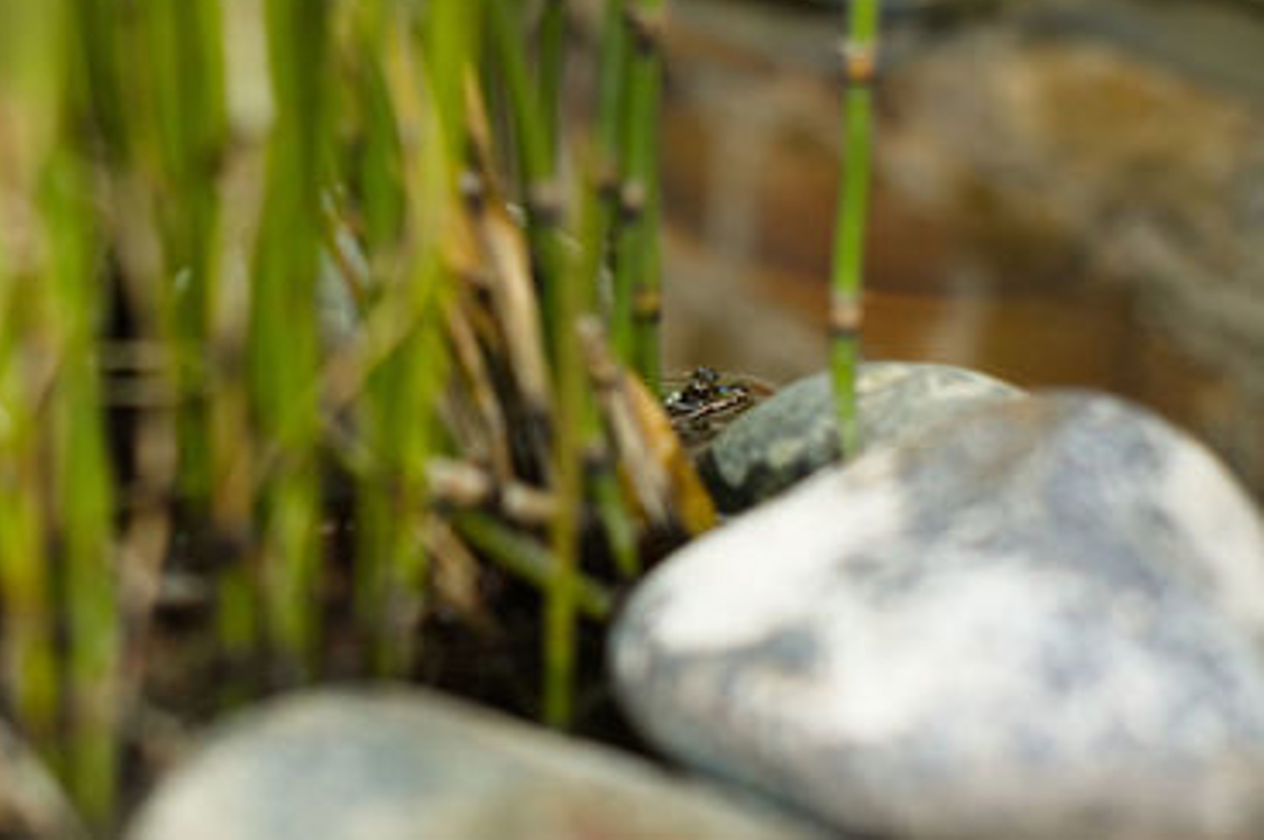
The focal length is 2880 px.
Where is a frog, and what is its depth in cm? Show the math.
Pixel: (711, 404)
Edge pixels: (673, 425), (762, 380)
Apparent size = √((762 − 673)² + (425 − 380)²) = 100 px
Physical size ≈ 2.6 cm
Distance from the camera = focal length × physical size ÷ apparent size = 2880 × 2.6 ÷ 100 = 74.9 cm
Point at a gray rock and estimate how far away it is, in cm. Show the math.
Pixel: (811, 425)
Edge pixels: (704, 473), (997, 380)
Apparent size = √((997 − 704)² + (473 − 380)²) = 307 px
Physical size ≈ 6.9 cm
Distance from the camera = focal length × physical size ÷ apparent size = 2880 × 6.9 ÷ 307 = 64.7 cm
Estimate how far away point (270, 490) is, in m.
0.546
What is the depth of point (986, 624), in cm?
52.5
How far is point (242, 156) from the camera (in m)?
0.507
